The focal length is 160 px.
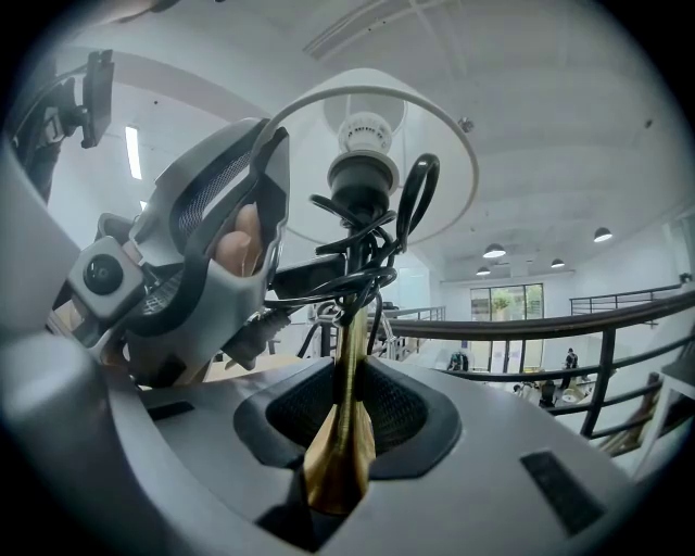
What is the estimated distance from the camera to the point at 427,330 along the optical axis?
2.253 feet

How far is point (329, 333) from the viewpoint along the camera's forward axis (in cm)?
114.1

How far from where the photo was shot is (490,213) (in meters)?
3.137
